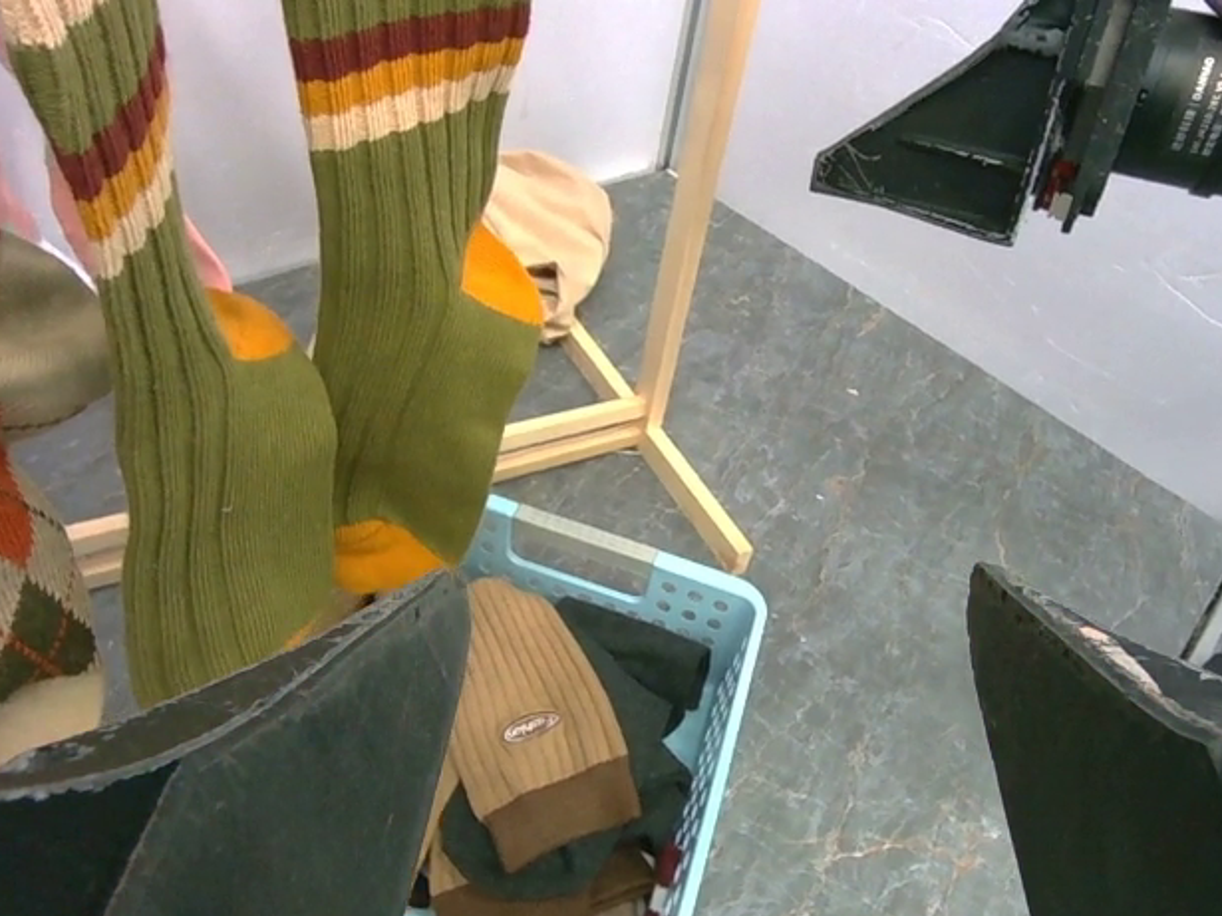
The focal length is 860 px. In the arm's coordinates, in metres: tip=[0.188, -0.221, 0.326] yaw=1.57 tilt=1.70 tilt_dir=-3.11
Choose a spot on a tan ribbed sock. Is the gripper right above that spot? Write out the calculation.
Tan ribbed sock: at (535, 718)
Spot straight below the gripper: below the image
Offset right in the image: about -0.034 m
Offset up in the image: about 0.128 m
Image right, in the arm's axes = (cos(yaw), sin(yaw)) = (cos(1.57), sin(1.57)) = (0.001, 1.000)
Image up, in the arm's axes = (-sin(yaw), cos(yaw)) = (-1.000, 0.001)
Move = offset right * image right + offset up * image up = -0.034 * (0.001, 1.000) + 0.128 * (-1.000, 0.001) = (-0.128, -0.034) m
Target = tip + move = (0.188, -0.221) + (-0.128, -0.034) = (0.060, -0.255) m
Length of the move = sqrt((-0.128)^2 + (-0.034)^2) = 0.132 m
Lined up (within 0.02 m)? 0.132 >= 0.02, so no
